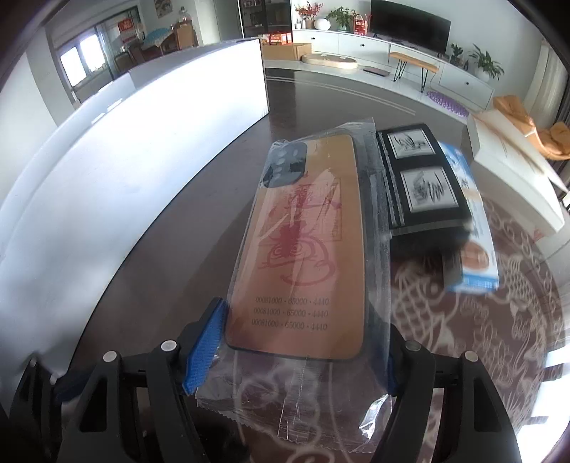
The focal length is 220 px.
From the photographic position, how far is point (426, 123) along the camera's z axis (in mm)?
224

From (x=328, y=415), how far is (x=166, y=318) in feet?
0.38

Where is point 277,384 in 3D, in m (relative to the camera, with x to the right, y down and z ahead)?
(-0.006, 0.076, 0.102)

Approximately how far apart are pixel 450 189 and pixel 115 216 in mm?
223

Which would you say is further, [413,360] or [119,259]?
[119,259]

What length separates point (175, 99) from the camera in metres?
0.13

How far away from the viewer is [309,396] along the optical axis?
9.7 centimetres

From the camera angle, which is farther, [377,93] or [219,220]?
[377,93]

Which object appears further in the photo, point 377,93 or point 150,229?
point 377,93

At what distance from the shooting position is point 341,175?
0.13m

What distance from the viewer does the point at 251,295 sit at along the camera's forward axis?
0.11 metres

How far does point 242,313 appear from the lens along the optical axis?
0.10 m

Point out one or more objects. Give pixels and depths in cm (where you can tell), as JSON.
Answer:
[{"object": "dark wooden table", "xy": [178, 221], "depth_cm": 16.0}, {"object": "clear plastic sleeve", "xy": [303, 249]}, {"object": "blue-and-white box", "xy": [474, 249], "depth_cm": 10.7}]

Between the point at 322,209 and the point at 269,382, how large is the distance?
3.93 inches

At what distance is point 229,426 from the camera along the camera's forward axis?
89 mm

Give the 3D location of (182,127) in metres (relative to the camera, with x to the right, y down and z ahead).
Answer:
(-0.086, -0.096, 0.147)

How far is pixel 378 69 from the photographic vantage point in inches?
66.60

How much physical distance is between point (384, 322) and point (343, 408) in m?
0.06
